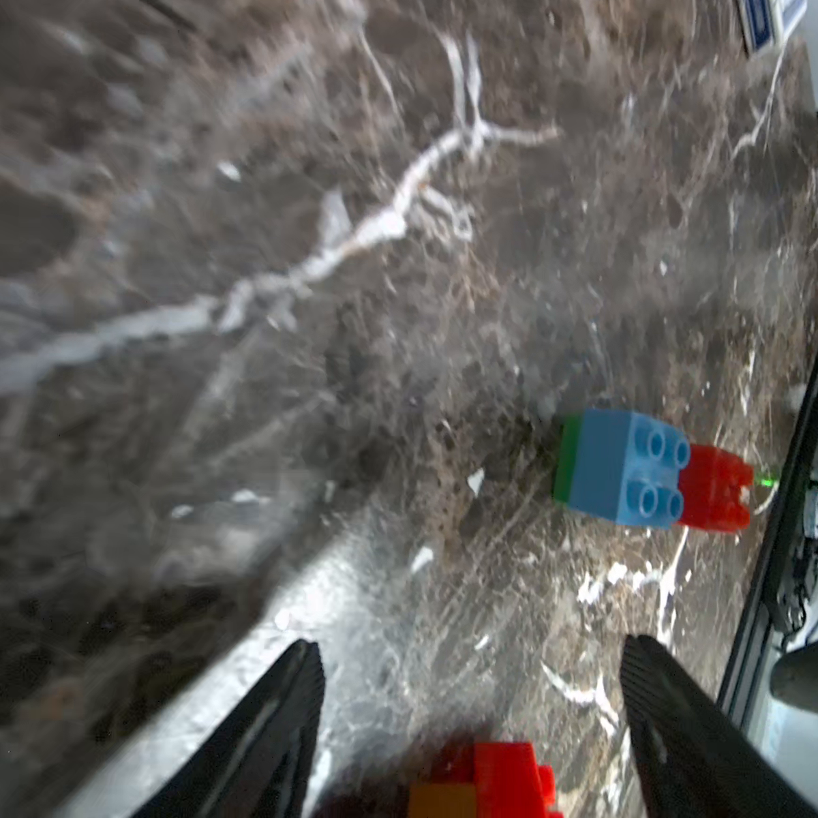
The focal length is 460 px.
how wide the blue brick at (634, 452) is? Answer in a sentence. The width of the blue brick at (634, 452) is 0.035 m.
